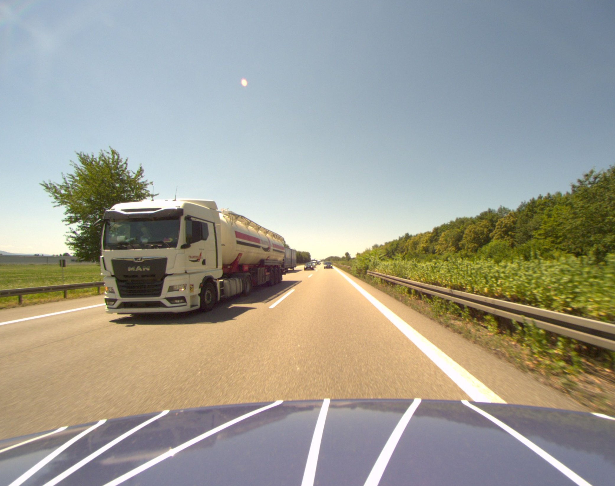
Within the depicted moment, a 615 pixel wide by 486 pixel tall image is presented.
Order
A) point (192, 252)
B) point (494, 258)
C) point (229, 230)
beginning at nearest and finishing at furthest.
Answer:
1. point (192, 252)
2. point (229, 230)
3. point (494, 258)

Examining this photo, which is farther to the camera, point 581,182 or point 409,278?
point 581,182

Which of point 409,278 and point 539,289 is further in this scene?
point 409,278

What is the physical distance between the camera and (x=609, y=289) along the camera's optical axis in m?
3.21

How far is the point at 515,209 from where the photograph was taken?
67.5 meters

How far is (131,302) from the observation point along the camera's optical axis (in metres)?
7.79

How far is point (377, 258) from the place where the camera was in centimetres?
2136

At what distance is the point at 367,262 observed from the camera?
78.1 feet

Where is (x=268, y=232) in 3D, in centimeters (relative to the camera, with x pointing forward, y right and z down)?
(1748, -245, -57)

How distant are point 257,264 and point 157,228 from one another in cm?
657

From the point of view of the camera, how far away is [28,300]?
14723 millimetres

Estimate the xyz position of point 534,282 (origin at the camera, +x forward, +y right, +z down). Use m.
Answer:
(5.07, 4.61, 0.80)

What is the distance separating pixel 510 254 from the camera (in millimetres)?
35823

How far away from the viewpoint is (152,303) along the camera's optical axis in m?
7.73

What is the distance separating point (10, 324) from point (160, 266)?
5.47 m

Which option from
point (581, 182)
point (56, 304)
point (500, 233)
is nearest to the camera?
point (56, 304)

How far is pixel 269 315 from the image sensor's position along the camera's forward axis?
8352 millimetres

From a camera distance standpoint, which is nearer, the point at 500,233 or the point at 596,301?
the point at 596,301

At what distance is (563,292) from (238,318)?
7541 millimetres

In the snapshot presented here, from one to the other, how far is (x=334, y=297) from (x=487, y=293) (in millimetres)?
7540

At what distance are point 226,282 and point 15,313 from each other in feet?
25.8

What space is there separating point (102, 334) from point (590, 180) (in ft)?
152

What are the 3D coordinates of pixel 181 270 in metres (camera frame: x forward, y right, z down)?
(7.72, -3.48, 0.81)
